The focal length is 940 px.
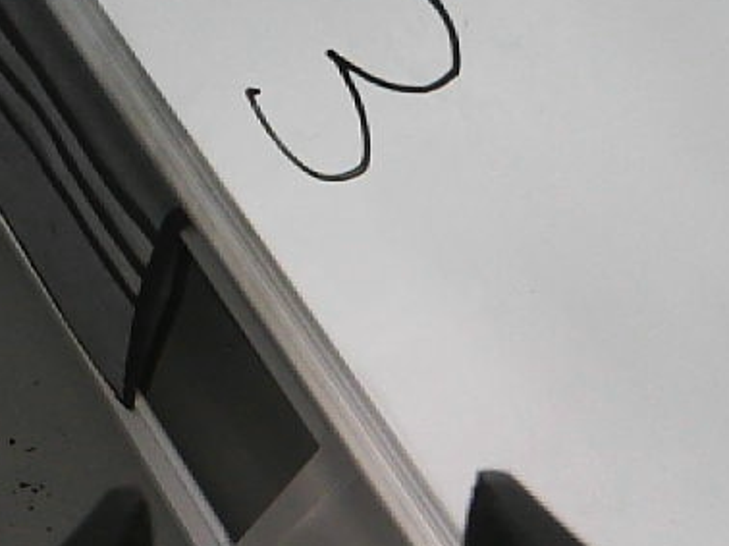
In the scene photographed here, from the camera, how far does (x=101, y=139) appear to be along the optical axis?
1.674ft

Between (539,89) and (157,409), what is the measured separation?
1.539ft

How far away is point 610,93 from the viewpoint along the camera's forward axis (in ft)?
0.966

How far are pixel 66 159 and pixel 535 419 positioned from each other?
0.360 m

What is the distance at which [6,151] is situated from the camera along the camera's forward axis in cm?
65.3

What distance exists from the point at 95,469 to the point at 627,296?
0.931 meters

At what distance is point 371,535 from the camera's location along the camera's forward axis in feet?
1.515

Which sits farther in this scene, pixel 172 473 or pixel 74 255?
pixel 172 473

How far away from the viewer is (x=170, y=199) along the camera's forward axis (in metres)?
0.483

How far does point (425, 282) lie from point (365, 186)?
41 millimetres

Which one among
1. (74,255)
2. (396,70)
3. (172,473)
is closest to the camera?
(396,70)

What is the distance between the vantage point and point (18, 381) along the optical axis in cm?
113.1

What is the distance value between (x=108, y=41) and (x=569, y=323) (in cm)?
22.0

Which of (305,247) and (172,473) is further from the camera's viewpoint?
(172,473)

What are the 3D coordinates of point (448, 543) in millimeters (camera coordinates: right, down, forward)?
(29, 95, 331)

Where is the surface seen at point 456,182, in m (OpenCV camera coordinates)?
(0.031, -0.031, 0.321)

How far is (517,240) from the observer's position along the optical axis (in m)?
0.312

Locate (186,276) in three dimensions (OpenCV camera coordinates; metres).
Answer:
(-0.100, 0.002, 0.526)

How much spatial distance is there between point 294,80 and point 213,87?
3.7cm

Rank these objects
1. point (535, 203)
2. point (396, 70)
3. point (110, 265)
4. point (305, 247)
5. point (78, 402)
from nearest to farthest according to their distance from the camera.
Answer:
point (535, 203)
point (396, 70)
point (305, 247)
point (110, 265)
point (78, 402)

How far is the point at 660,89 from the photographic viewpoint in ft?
0.943

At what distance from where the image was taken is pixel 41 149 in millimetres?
589

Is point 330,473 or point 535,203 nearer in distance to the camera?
point 535,203
